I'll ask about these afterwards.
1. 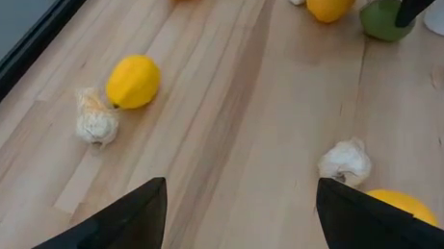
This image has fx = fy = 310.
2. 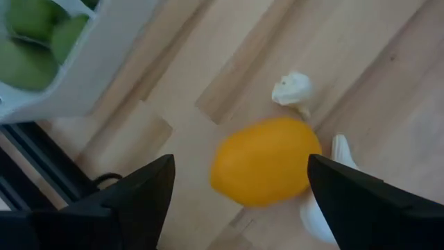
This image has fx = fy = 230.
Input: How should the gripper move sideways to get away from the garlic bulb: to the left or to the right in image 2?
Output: left
